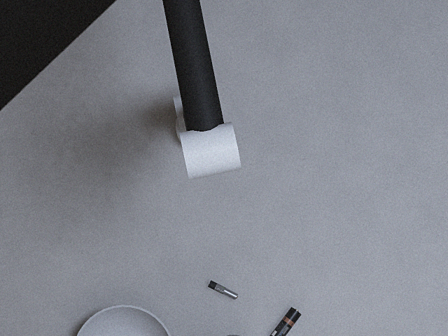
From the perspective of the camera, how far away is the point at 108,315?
1.697 m

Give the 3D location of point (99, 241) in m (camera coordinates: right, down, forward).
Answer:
(-0.181, 0.107, 1.741)

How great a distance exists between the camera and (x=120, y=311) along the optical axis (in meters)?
1.695

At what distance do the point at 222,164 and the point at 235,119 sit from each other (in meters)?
0.505

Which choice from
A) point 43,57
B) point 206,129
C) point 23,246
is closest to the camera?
point 206,129

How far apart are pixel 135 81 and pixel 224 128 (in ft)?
1.743

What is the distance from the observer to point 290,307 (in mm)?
1714

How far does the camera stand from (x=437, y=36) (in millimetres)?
1786

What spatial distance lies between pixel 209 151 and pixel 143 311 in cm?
48.9

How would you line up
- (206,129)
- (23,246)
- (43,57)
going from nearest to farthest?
(206,129) → (23,246) → (43,57)

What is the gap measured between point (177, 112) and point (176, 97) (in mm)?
24

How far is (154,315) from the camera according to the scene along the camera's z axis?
1684 millimetres

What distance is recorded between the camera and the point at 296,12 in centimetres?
179.3

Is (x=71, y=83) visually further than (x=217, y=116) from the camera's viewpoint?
Yes

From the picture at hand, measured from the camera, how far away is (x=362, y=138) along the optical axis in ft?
5.782

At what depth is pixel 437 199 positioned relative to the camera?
1.748m

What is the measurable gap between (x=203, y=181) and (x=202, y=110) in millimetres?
482

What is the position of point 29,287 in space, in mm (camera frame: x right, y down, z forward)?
(-281, 173, 1732)

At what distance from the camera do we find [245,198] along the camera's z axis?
5.741 ft

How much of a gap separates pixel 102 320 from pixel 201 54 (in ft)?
1.791

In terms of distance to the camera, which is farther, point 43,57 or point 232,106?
point 43,57

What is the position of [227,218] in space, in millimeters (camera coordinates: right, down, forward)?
(6, 74, 1745)

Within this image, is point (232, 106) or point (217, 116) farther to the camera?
point (232, 106)
